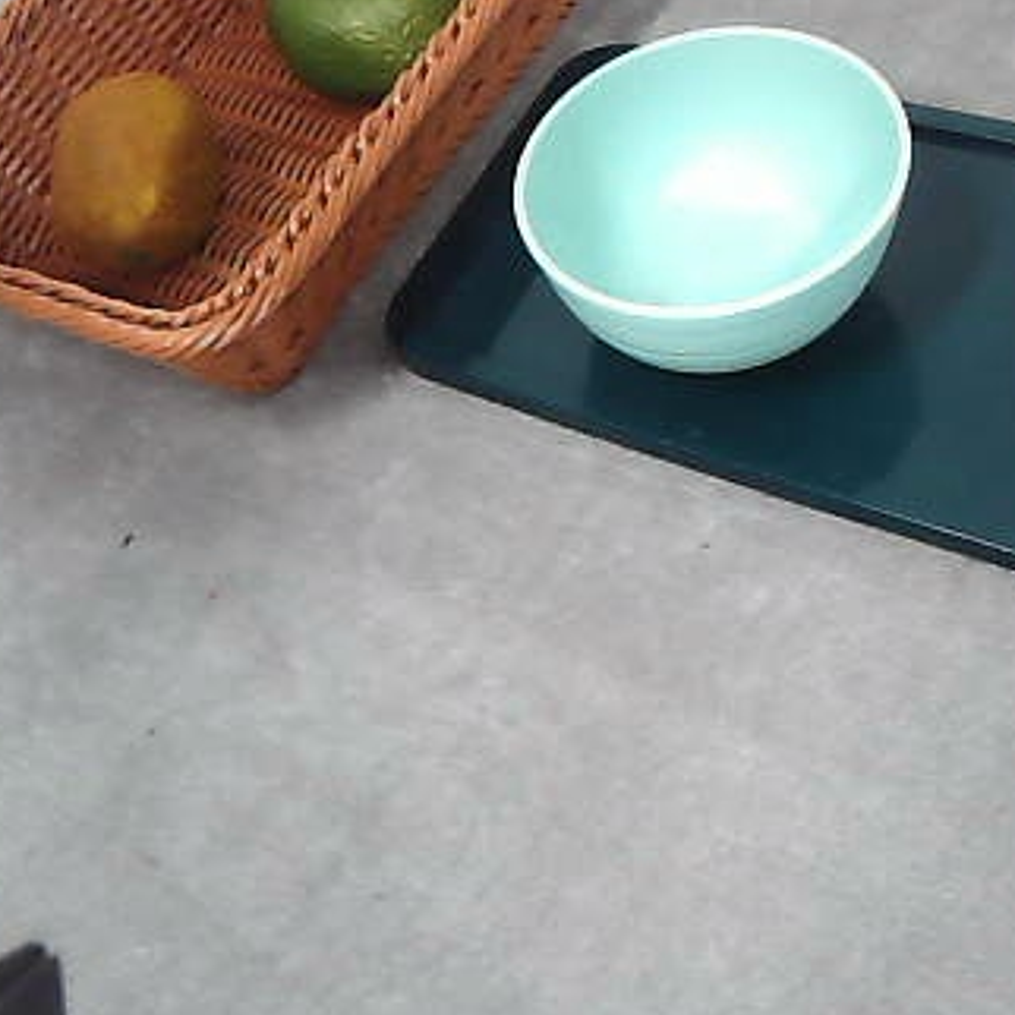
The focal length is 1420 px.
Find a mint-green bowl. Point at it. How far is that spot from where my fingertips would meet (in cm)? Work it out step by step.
Where the fingertips would meet: pixel (595, 986), depth ≈ 12.3 cm
Mint-green bowl: pixel (713, 193), depth ≈ 47.7 cm
Ahead = object depth - fingertip depth = 47.7 - 12.3 = 35.4 cm
Right of the fingertips ≈ 4.3 cm
Down from the fingertips ≈ -18.1 cm
Distance = √(ahead² + right² + down²) = √(35.4² + 4.3² + (-18.1)²) = 40.0 cm
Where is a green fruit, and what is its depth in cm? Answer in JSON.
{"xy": [364, 14], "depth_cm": 50.8}
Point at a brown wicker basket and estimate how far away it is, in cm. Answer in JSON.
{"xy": [26, 225], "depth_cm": 55.0}
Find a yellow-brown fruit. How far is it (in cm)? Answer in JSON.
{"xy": [140, 168], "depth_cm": 49.2}
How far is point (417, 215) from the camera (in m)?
0.530
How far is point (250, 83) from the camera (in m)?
0.572
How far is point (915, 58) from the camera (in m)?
0.520
